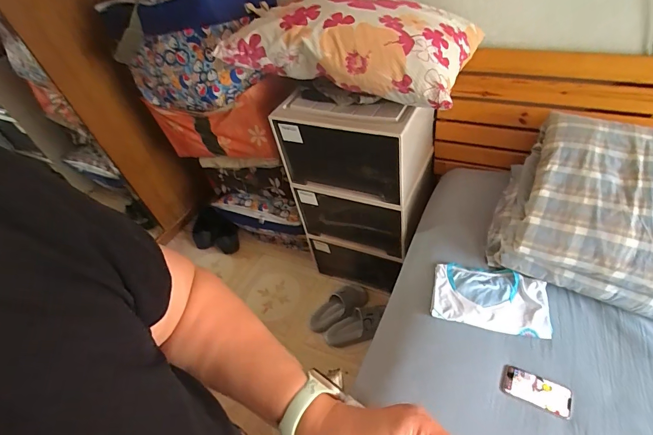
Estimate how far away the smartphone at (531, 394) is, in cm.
84.3
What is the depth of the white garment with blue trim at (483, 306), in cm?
99.7
